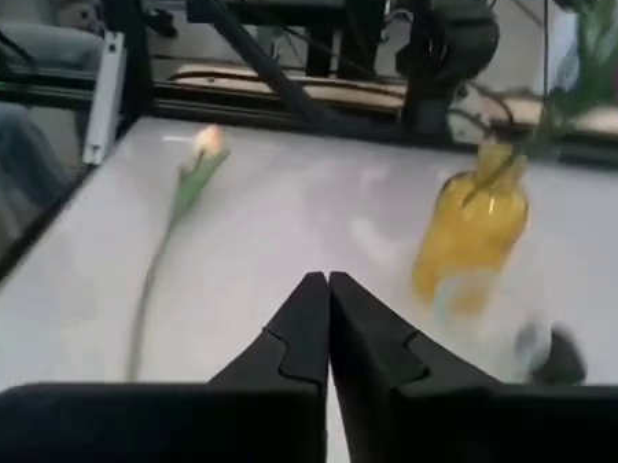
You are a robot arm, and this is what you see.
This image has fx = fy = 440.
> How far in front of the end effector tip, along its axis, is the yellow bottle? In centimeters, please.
19.9
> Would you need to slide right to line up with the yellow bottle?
yes
